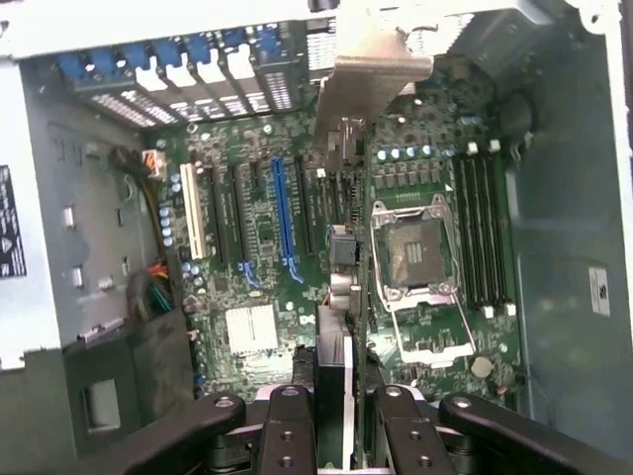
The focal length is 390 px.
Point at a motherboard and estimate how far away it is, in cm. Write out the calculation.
Location: (247, 327)
Edges: (181, 264), (506, 222)
Size in pixels = √((506 - 181)² + (264 - 222)²) = 328 px
Actual size ≈ 30.3 cm
Distance = focal length · actual size / size in pixels = 390 · 30.3 / 328 = 36.0 cm
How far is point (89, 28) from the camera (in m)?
0.206
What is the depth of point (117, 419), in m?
0.241
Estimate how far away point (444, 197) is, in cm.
35.8
